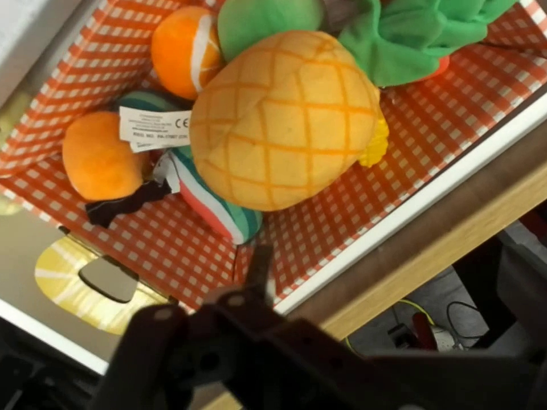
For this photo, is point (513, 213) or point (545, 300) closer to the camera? Point (545, 300)
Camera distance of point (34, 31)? Roughly 14.9 cm
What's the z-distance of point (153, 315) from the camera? Roughly 10.7 cm
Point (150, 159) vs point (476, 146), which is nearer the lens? Point (476, 146)
